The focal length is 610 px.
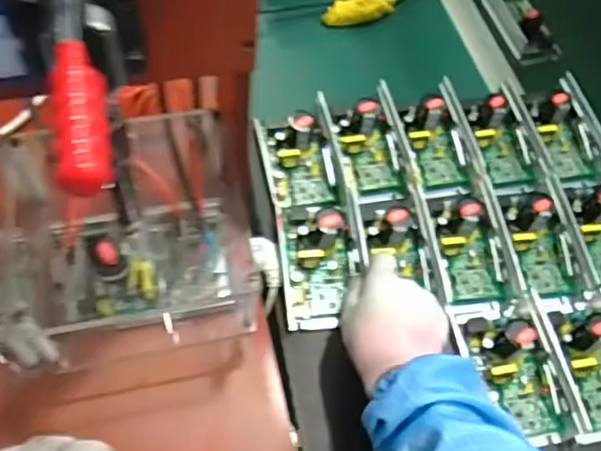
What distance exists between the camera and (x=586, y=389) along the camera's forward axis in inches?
22.47

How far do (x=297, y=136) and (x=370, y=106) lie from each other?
85 millimetres

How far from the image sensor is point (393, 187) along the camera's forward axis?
2.205 feet

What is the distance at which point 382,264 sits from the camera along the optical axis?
541 millimetres

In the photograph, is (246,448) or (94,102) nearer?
(94,102)

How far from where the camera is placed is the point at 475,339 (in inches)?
22.67

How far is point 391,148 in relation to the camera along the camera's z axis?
671 millimetres

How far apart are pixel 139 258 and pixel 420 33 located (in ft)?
2.01

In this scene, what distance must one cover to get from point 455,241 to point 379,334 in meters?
0.18

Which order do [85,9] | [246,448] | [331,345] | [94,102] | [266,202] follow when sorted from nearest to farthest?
[94,102] → [85,9] → [246,448] → [331,345] → [266,202]

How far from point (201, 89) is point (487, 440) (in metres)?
0.32

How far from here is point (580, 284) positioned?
2.006 feet

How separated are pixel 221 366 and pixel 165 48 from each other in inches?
10.02

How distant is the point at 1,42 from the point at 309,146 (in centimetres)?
41.5

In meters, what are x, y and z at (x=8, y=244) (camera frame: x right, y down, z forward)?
(-0.219, 0.014, 0.452)

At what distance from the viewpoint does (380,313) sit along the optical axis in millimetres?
496

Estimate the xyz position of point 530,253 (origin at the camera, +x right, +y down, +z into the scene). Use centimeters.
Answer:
(23.8, 2.9, 63.8)

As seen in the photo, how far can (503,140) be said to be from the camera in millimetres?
697

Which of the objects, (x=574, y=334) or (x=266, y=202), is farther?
(x=266, y=202)

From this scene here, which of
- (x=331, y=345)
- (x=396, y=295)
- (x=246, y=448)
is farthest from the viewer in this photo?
(x=331, y=345)

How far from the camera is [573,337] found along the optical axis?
1.898 ft

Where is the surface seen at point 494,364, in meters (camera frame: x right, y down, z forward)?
(0.180, 0.129, 0.571)
